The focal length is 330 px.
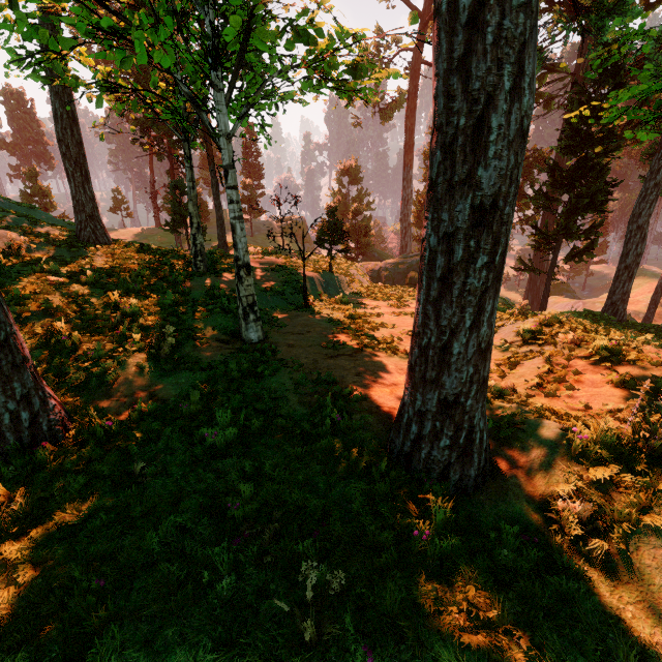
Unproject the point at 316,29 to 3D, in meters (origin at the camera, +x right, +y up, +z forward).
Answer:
(-0.28, 5.72, 6.28)

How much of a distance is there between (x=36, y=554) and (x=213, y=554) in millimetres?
2059

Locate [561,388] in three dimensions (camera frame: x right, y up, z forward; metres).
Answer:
(4.60, -1.15, 6.62)

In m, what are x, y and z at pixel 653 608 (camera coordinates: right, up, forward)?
(2.86, -2.46, 2.94)

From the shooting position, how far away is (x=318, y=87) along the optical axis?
26.7ft

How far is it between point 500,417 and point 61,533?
20.5ft

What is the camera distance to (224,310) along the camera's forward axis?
1084 centimetres

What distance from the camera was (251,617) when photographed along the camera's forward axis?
116 inches

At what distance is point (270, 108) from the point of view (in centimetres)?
1204

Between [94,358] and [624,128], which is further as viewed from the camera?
[624,128]

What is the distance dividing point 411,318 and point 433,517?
9.97 meters

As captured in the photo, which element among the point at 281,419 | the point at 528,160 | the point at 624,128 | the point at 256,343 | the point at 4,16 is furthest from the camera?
the point at 528,160

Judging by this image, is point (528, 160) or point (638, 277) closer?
point (528, 160)

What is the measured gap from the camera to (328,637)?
2.68 meters

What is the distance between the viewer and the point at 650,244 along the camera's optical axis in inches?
2953

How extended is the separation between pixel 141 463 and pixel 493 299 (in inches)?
195

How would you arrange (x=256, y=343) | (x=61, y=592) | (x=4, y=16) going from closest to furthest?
(x=61, y=592) → (x=256, y=343) → (x=4, y=16)

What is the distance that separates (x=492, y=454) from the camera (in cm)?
482

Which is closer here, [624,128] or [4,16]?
[4,16]

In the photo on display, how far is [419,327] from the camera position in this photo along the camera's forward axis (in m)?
3.91

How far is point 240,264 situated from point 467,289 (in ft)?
20.9

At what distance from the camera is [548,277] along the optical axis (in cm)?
2331

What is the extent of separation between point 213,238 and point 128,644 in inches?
1960
